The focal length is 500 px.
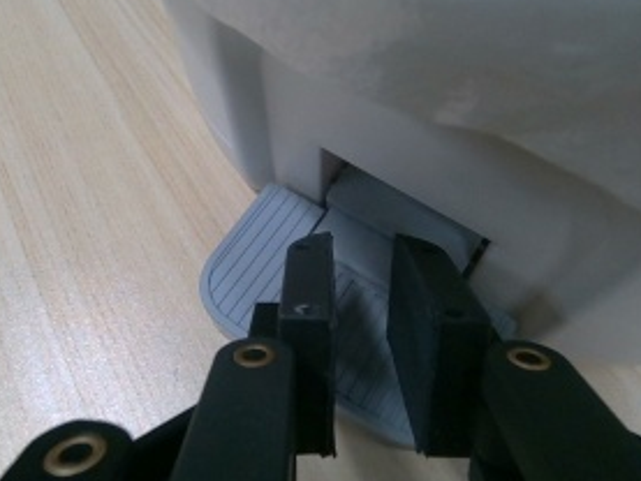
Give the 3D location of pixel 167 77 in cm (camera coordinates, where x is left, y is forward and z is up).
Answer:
(4.9, 15.8, 5.2)

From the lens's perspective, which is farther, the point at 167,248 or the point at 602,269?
the point at 167,248

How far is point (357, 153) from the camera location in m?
0.08

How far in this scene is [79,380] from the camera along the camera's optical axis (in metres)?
0.12

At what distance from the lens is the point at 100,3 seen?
0.17 metres

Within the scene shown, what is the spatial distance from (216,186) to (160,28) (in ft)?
0.22

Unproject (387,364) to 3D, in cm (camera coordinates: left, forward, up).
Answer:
(-1.2, 9.3, -2.3)

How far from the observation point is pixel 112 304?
0.406 ft

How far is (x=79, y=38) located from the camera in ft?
0.54

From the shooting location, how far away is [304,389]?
0.07m

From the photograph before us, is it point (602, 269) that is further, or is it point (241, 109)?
point (241, 109)

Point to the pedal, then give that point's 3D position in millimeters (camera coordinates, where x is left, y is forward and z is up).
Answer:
[258, 257], at (12, 99, -3)

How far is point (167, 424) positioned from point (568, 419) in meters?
0.05

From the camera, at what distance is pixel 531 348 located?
2.79 inches

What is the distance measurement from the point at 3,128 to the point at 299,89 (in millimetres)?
115

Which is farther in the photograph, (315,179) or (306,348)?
(315,179)

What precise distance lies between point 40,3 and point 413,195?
0.528 feet

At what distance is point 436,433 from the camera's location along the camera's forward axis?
0.243 feet
